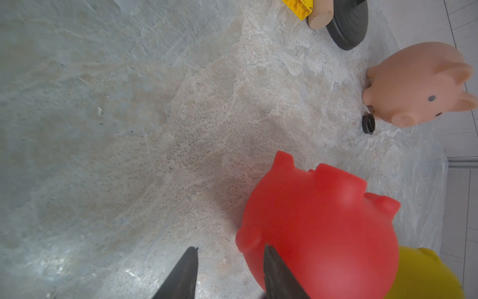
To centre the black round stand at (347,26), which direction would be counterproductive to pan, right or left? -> Left
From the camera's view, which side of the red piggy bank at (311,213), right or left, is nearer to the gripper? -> Left
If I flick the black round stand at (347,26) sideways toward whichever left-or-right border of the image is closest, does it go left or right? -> Right
